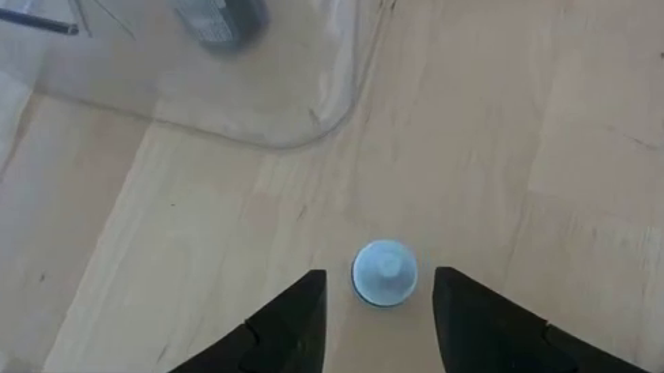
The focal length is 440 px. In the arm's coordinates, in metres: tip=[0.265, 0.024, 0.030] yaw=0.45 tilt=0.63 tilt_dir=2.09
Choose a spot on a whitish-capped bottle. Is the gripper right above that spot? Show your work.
Whitish-capped bottle: pixel (384, 271)
Going straight down, the gripper lands at: (381, 303)
Error right in the picture ≈ 0.001 m
Error up in the picture ≈ 0.009 m
Picture right, in the arm's axes = (cos(yaw), sin(yaw)) = (cos(0.45), sin(0.45)) = (0.900, 0.435)
Picture up, in the arm's axes = (-sin(yaw), cos(yaw)) = (-0.435, 0.900)
Move = error right × picture right + error up × picture up = 0.001 × (0.900, 0.435) + 0.009 × (-0.435, 0.900) = (-0.003, 0.009) m
Goal = tip + move = (0.265, 0.024) + (-0.003, 0.009) = (0.262, 0.033) m
Length of the move = √((-0.003)² + 0.009²) = 0.009 m
Lined up (within 0.02 m)? 0.009 < 0.02, so yes
